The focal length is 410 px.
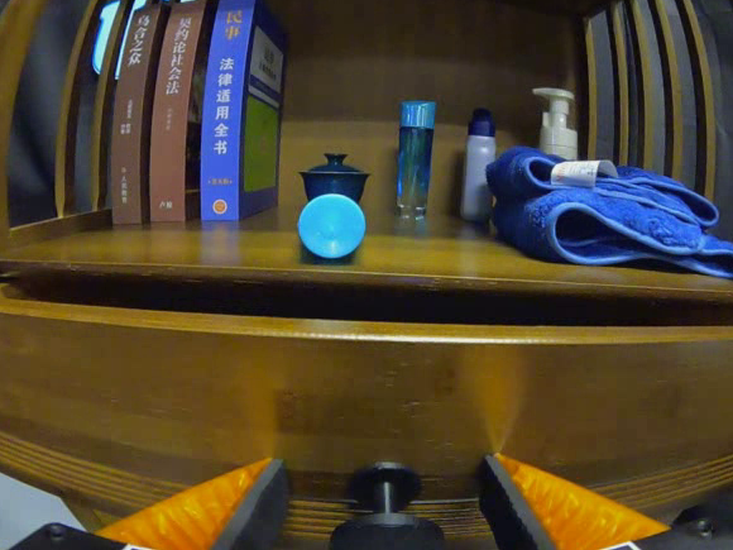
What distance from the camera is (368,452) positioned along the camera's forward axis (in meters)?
0.13

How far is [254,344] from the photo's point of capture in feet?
0.39

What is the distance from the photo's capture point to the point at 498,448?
5.00 inches

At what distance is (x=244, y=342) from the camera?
0.389 ft

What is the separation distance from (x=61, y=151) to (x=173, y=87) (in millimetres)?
123

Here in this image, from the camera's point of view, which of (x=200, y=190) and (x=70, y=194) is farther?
(x=200, y=190)

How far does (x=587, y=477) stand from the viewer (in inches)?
5.13

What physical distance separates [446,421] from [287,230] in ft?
0.71

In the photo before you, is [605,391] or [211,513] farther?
[605,391]

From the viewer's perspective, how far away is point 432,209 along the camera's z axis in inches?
19.49

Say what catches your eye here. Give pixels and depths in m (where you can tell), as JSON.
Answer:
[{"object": "dark round knob", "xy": [386, 526]}, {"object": "drawer", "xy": [374, 395], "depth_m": 0.122}, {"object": "small lidded cup", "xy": [334, 177], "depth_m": 0.394}, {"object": "folded blue towel", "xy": [614, 211], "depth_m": 0.212}, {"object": "pump bottle", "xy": [557, 123], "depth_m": 0.391}]

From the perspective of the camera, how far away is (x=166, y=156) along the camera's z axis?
0.34 metres

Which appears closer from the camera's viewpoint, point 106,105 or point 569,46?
point 106,105

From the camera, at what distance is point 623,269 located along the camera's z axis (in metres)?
0.21

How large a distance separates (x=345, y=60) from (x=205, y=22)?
205 mm

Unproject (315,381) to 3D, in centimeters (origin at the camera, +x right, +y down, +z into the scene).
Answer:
(-1.6, 3.7, 12.1)

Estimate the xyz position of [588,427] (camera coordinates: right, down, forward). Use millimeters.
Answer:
(80, 62, 125)

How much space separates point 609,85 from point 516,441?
51.4 cm
